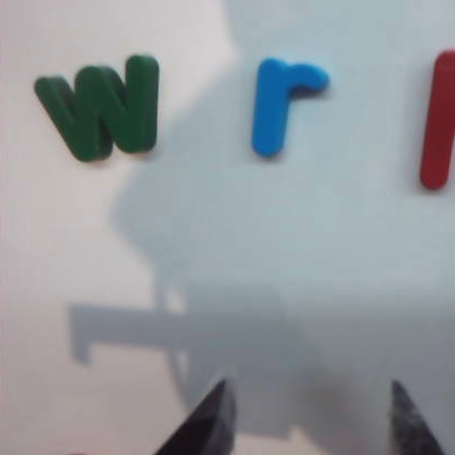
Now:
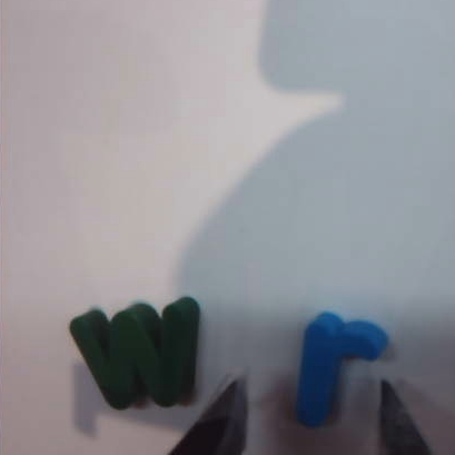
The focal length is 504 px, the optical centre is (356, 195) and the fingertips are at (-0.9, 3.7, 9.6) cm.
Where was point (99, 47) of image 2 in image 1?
out of view
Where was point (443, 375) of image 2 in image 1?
[375, 106]
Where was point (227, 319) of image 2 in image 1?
[184, 74]
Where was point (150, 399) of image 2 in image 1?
[116, 147]
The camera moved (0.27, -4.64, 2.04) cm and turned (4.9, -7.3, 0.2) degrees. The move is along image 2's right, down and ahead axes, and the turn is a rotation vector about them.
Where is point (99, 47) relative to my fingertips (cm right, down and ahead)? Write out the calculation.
Match in image 1: out of view, so can't triangulate
Depth by eye ≈ 11.6 cm
Right of the camera = (x - centre x) · depth / focal length = (99 - 356) · 11.6 / 504 = -5.9 cm
Down from the camera = (y - centre y) · depth / focal length = (47 - 195) · 11.6 / 504 = -3.4 cm
From the fingertips = (right, down, depth) - fingertips = (-5.9, -3.4, 11.6) - (-0.9, 3.7, 9.6) = (-5.0, -7.1, 2.0) cm
If I closed now, would that point be between the fingertips? no
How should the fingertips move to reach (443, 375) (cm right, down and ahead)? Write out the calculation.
Match in image 1: (375, 106)
Lens distortion: small
With the camera's turn undone = (375, 106) rotated by (-4.9, 7.3, -0.2) degrees = (439, 149)
Shift in y = 149 - 375 = -226 px
Pixels from centre = 149 - 195 = -46 px
Depth = (focal length · move down - pixels from centre · move ahead) / shift = (504 · (-4.64) - (-46) · 2.04) / (-226) = (-2338.56 - (-93.84)) / (-226) = -2244.72 / (-226) = 9.9 cm
Right of the camera = (x - centre x) · depth / focal length = (443 - 356) · 9.9 / 504 = 1.7 cm
Down from the camera = (y - centre y) · depth / focal length = (375 - 195) · 9.9 / 504 = 3.5 cm
From the fingertips = (right, down, depth) - fingertips = (1.7, 3.5, 9.9) - (-0.9, 3.7, 9.6) = (2.6, -0.2, 0.3) cm
If I closed now, would that point be between the fingertips? maybe
